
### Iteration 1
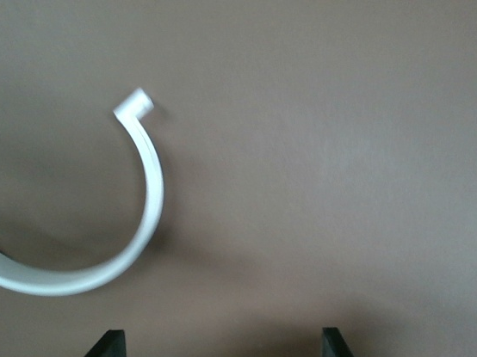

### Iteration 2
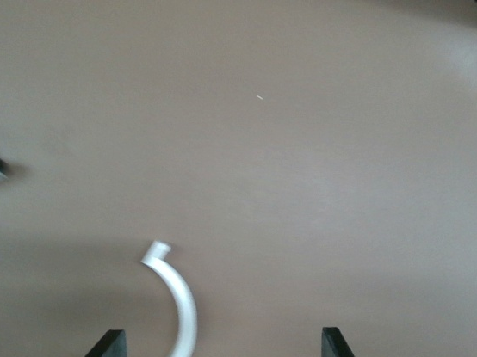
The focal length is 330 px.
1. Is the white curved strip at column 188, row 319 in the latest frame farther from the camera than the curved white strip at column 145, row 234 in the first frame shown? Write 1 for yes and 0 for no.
1
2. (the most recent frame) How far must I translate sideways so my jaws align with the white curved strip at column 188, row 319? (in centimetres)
left 5.1cm
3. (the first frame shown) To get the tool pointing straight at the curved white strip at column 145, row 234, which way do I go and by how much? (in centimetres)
left 6.5cm and up 3.6cm
